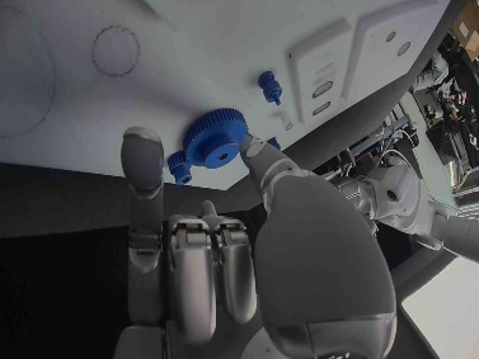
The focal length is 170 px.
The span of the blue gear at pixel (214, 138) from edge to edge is six centimetres.
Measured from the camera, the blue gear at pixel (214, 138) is fourteen centimetres away.
